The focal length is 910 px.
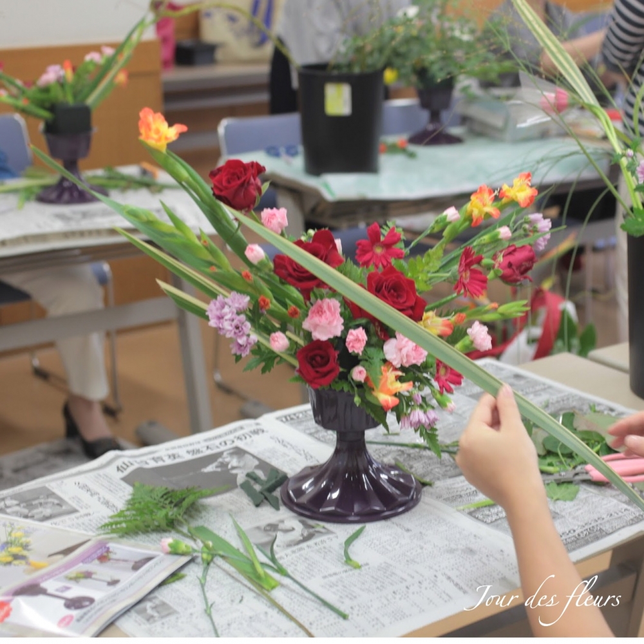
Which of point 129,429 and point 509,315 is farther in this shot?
point 129,429

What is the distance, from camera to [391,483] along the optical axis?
1.01m

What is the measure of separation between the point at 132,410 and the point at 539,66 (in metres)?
1.90

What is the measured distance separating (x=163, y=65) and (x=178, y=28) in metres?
0.41

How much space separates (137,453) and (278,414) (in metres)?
0.21

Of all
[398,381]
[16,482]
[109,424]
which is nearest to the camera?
[398,381]

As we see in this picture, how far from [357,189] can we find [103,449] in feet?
3.18

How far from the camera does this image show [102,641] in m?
0.75

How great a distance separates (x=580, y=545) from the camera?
3.04 feet

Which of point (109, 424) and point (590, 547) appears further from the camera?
point (109, 424)

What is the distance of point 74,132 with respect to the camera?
2174mm

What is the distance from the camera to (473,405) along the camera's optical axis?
4.21 ft

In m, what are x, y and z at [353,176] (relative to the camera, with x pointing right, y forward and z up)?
(0.08, 2.38, 0.38)

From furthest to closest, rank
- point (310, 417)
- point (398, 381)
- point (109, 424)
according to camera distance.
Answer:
point (109, 424)
point (310, 417)
point (398, 381)

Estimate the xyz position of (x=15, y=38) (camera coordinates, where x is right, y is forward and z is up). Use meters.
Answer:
(-0.84, 2.50, 0.78)

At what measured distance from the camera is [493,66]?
2332 mm

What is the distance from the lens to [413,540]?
933 mm

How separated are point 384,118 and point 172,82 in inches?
53.0

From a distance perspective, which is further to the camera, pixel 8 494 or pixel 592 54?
pixel 592 54

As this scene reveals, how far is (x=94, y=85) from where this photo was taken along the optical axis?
2.20 meters

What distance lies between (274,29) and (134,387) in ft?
7.47

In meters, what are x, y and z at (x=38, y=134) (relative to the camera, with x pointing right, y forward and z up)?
(-1.02, 3.27, 0.67)

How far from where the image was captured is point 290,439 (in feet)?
3.85
